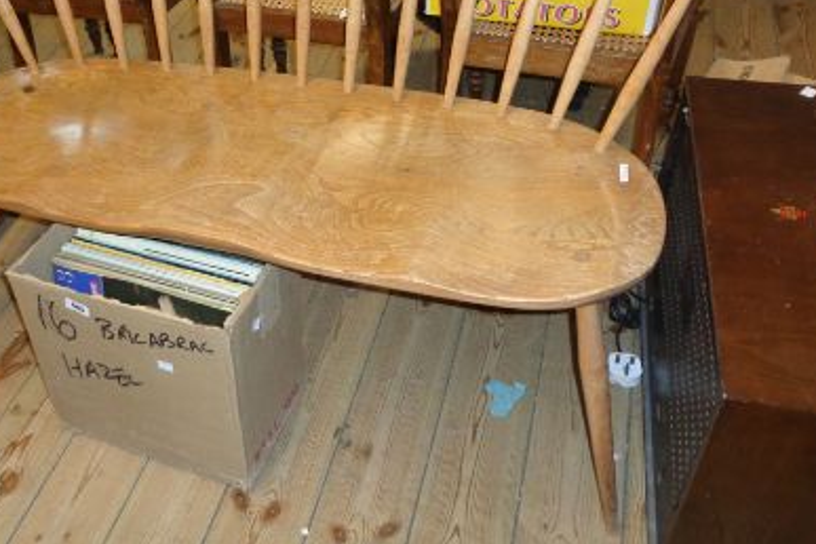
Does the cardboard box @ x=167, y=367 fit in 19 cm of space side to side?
Nope.
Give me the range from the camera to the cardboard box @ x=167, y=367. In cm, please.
158 cm.
